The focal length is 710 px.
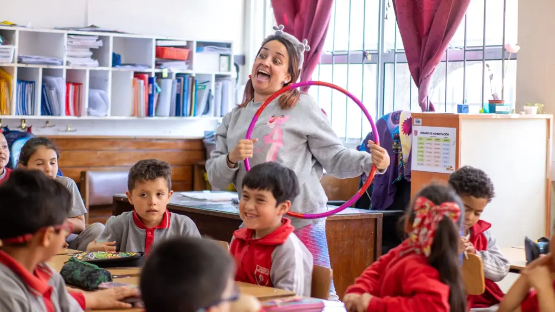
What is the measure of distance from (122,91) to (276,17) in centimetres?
151

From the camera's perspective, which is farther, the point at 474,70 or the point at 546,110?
the point at 474,70

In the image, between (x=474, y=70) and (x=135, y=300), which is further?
(x=474, y=70)

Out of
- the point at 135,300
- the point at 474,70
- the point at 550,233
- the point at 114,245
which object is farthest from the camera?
the point at 474,70

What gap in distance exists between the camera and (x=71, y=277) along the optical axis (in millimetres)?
2201

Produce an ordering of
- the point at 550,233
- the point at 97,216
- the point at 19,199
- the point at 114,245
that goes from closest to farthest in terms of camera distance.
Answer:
the point at 19,199
the point at 114,245
the point at 550,233
the point at 97,216

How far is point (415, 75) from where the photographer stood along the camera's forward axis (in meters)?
5.06

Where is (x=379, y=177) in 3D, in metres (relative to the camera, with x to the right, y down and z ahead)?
(0.67, 0.14, 4.68)

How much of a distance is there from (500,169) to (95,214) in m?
3.52

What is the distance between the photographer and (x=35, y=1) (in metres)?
5.99

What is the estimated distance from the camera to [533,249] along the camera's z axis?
284 cm

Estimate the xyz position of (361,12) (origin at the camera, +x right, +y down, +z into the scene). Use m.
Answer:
(0.70, -1.20, 5.95)

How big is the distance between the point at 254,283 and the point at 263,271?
0.06 metres

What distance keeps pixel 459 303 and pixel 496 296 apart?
3.09 ft

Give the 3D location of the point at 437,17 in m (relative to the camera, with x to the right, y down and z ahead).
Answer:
(1.08, -0.94, 4.82)

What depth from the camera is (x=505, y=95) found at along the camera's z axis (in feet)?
15.5

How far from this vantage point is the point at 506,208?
399cm

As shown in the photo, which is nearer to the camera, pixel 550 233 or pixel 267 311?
pixel 267 311

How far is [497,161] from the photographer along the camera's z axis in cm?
396

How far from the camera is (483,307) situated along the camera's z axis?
8.73ft

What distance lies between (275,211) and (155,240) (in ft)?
2.19

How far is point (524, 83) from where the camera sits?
4.38 metres

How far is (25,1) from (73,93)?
0.86m
